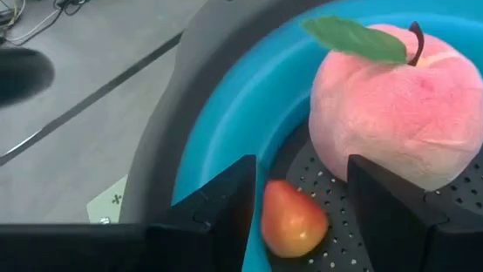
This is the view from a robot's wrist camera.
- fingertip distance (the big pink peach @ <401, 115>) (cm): 3.9
